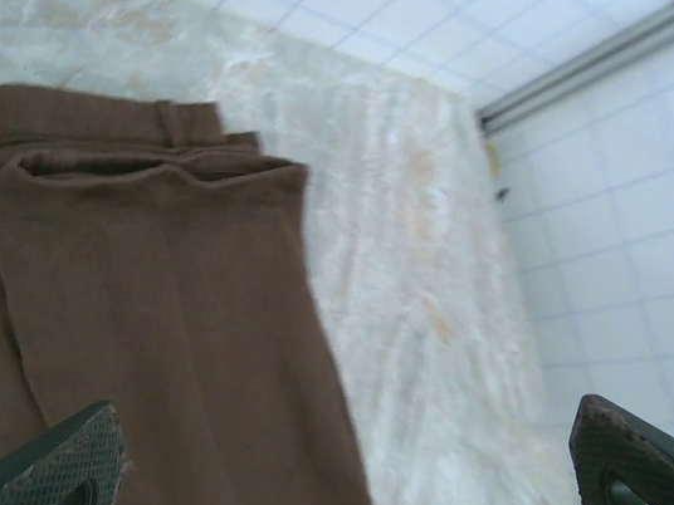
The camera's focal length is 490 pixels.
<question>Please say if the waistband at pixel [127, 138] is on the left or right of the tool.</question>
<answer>Left.</answer>
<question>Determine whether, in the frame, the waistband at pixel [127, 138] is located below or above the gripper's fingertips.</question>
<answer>Above.</answer>
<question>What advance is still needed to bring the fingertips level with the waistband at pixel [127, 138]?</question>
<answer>24.4 centimeters.</answer>
